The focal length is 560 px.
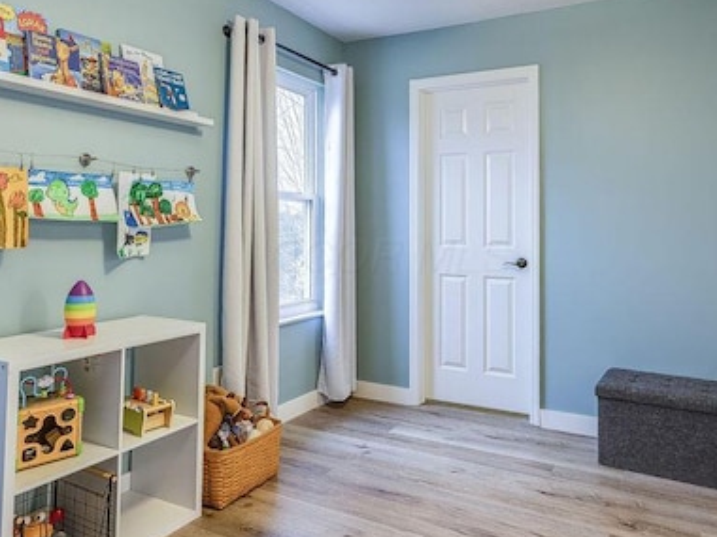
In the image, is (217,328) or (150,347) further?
(217,328)

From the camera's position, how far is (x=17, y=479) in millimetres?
1758

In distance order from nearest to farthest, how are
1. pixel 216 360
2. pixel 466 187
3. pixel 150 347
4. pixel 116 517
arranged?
1. pixel 116 517
2. pixel 150 347
3. pixel 216 360
4. pixel 466 187

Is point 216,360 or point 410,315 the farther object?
point 410,315

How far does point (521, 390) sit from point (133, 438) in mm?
2286

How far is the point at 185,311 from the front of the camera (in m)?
2.75

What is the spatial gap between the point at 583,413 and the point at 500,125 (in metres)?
1.79

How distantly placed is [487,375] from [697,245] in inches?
56.7

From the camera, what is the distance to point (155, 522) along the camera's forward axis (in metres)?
2.24

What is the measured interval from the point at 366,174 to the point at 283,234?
0.74 meters

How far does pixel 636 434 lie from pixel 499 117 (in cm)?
197

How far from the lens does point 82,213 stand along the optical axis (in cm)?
218

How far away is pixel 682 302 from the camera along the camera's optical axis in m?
2.91

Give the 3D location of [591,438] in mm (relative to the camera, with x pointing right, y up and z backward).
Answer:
(1313, -952, -3120)

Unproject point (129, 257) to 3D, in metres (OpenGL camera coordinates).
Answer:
(-0.96, 0.05, -2.43)

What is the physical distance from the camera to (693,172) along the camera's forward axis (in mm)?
2861

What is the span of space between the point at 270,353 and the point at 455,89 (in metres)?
2.00

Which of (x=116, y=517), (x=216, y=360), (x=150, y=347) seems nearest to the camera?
(x=116, y=517)

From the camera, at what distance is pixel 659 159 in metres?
2.94

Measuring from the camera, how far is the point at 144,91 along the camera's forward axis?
2.40 m

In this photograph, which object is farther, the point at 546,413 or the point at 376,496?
the point at 546,413

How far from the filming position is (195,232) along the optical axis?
278 centimetres

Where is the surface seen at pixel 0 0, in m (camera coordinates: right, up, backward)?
(-1.23, 0.93, -2.00)
